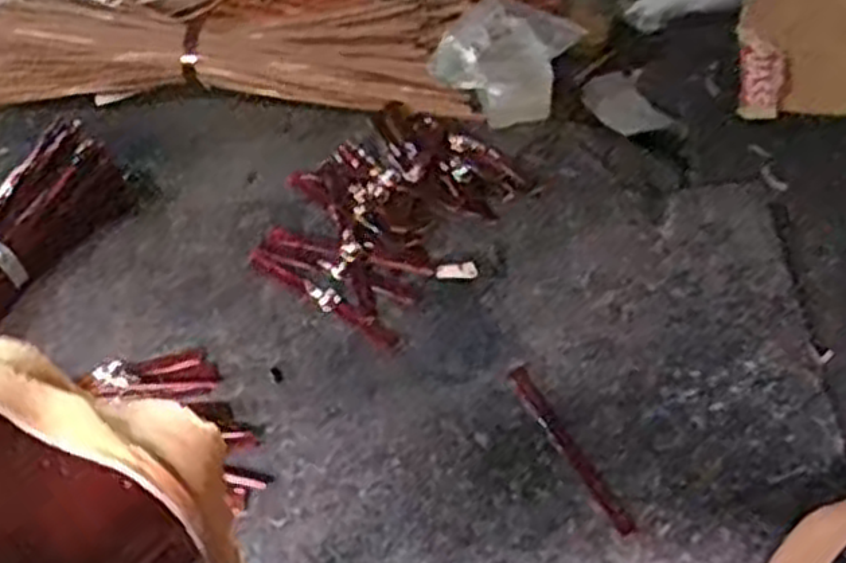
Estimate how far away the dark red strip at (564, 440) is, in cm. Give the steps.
Endpoints: (512, 368), (628, 535)
Actual size ~ 14.5 cm
Apparent size = sqrt((628 - 512)**2 + (535 - 368)**2) = 203 px
Focal length ~ 950 px
Distance = focal length * actual size / apparent size = 950 * 14.5 / 203 = 67.9 cm
